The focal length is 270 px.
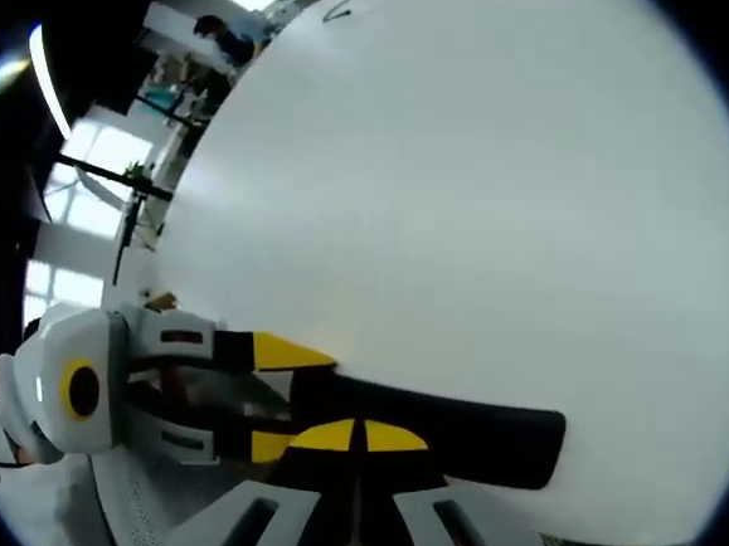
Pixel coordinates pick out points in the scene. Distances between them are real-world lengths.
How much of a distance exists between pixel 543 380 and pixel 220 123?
0.748m

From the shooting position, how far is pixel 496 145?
138mm

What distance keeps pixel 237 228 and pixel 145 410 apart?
226mm

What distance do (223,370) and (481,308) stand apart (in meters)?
0.143

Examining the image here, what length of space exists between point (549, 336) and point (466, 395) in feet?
0.164

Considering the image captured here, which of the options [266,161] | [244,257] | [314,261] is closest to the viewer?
[314,261]

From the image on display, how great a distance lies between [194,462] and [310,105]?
14.18 inches

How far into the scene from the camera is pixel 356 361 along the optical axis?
15.3 centimetres

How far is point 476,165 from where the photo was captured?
14.2 centimetres

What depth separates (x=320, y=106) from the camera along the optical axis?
26.0 centimetres

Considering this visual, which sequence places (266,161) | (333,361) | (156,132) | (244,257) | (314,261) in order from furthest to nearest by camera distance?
1. (156,132)
2. (266,161)
3. (244,257)
4. (314,261)
5. (333,361)

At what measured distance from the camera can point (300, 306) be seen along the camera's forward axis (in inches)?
7.52

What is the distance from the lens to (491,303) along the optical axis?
12.1cm

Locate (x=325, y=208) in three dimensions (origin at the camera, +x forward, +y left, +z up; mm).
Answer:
(204, 30, 51)

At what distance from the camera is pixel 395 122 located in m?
0.188

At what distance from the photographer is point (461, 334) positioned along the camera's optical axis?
12.5 cm

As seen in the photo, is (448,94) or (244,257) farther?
(244,257)

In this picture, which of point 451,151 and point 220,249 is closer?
point 451,151

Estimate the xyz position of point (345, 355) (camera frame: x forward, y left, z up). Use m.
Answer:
(0.159, 0.012, -0.051)

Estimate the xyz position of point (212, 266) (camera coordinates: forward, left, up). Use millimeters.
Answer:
(299, 192, 12)

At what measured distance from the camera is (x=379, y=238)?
0.168 m

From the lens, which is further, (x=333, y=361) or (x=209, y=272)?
(x=209, y=272)

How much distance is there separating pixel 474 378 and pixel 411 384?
34 millimetres
